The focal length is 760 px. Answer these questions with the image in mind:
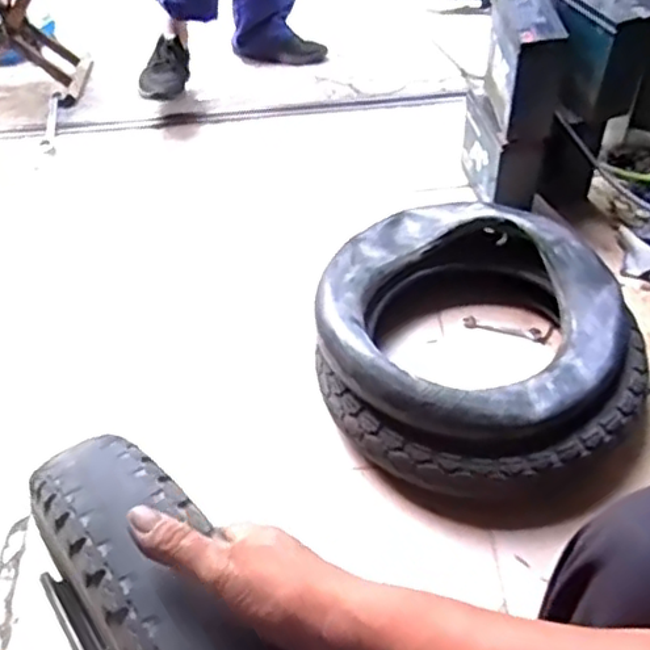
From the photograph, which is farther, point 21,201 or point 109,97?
point 109,97

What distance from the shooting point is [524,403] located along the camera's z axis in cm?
93.1

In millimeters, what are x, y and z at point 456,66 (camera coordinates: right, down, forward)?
(304, -598, 1757)

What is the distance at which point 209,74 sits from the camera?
5.981 feet

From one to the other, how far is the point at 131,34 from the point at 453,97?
3.082ft

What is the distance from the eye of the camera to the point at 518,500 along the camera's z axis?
3.365 feet

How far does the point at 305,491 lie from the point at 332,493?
38mm

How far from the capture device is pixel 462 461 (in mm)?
927

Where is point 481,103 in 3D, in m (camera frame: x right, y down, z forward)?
(0.273, -0.388, 1.328)

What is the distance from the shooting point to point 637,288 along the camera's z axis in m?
1.23

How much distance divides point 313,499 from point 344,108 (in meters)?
0.93

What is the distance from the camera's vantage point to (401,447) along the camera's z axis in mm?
956

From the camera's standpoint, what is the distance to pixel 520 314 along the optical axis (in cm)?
117.6

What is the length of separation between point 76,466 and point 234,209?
97.0 centimetres

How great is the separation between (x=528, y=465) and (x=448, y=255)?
0.39 metres

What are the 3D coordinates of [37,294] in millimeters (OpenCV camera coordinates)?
(-506, -53, 1332)

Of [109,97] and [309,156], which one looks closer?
[309,156]

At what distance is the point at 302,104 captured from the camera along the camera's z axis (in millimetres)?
1662

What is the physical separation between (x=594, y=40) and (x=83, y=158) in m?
0.99

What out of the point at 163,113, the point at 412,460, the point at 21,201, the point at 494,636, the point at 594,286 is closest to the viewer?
the point at 494,636

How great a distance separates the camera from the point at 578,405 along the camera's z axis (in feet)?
3.11

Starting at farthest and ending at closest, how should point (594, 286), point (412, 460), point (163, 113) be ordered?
point (163, 113), point (594, 286), point (412, 460)

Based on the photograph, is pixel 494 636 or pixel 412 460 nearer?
pixel 494 636
